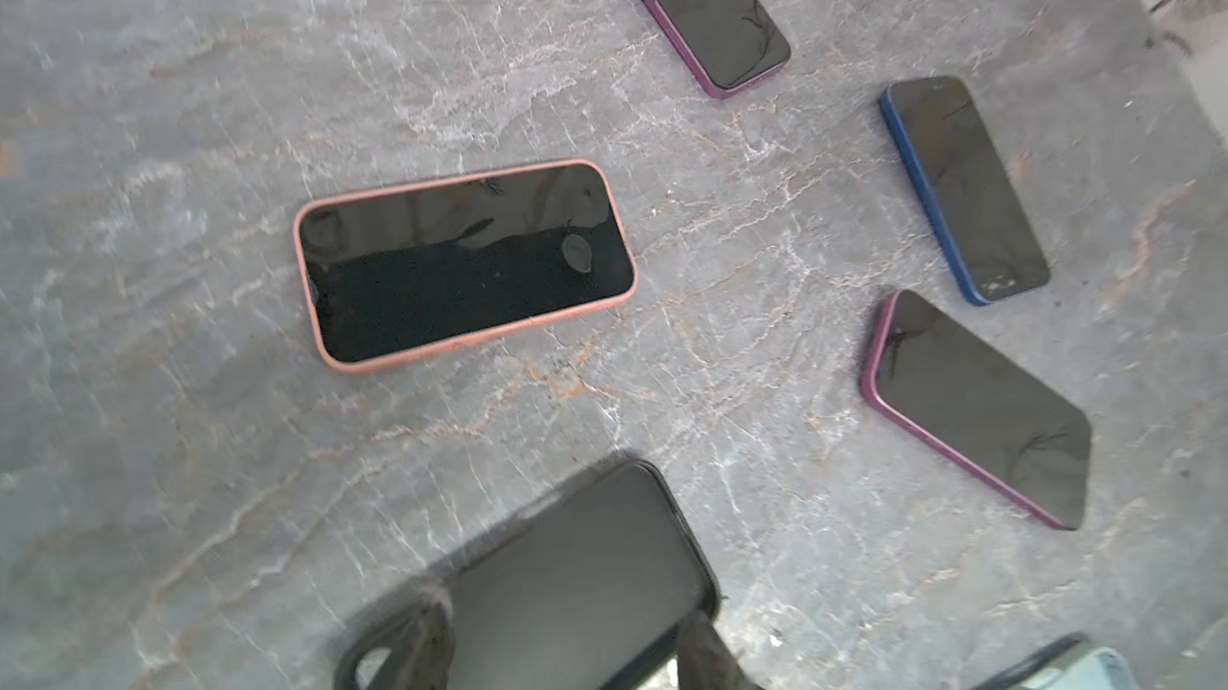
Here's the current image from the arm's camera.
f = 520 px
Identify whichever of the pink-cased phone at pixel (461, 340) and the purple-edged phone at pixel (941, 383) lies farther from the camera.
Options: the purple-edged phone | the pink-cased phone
the purple-edged phone
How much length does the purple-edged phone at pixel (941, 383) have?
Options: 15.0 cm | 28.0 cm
15.0 cm
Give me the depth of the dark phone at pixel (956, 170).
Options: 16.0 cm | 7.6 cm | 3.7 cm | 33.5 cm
33.5 cm
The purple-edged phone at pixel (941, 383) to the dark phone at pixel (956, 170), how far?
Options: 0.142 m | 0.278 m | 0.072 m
0.142 m
